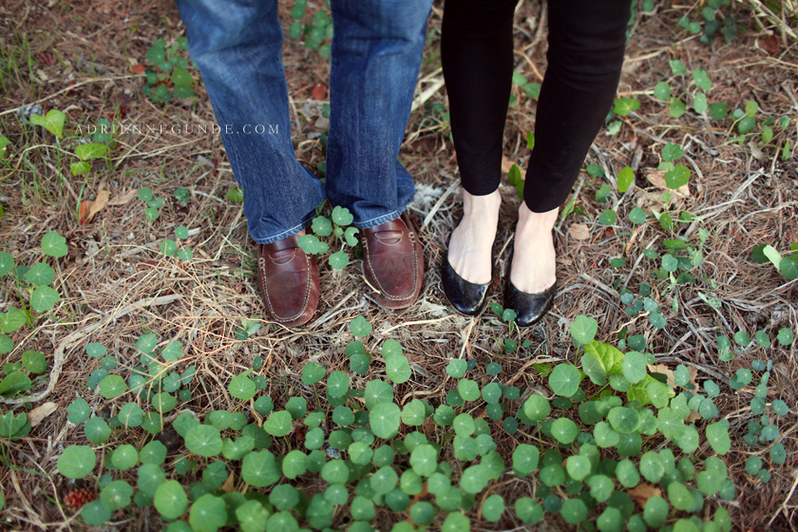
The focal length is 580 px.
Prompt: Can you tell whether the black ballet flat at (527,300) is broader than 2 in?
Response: yes

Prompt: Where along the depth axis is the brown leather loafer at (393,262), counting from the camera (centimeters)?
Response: 100.7 cm

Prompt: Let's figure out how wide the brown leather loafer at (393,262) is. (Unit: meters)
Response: 0.105 m

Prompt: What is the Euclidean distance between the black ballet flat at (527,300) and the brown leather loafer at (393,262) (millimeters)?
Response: 237 mm

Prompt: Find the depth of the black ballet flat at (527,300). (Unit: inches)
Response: 38.9 in

